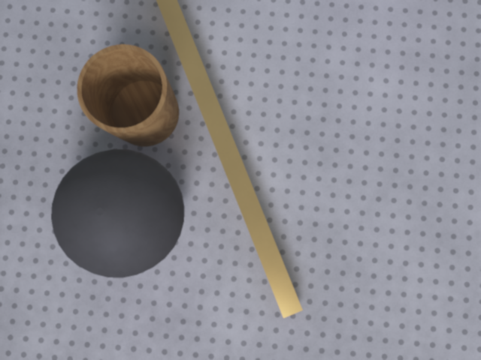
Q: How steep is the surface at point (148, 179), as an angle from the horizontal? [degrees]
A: 50
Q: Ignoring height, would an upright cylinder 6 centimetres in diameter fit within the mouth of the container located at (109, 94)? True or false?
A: False.
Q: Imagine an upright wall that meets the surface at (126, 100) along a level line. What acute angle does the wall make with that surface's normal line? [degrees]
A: 0
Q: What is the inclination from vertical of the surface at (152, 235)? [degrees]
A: 40
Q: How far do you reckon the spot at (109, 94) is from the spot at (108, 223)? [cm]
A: 9
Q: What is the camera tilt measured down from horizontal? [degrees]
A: 85
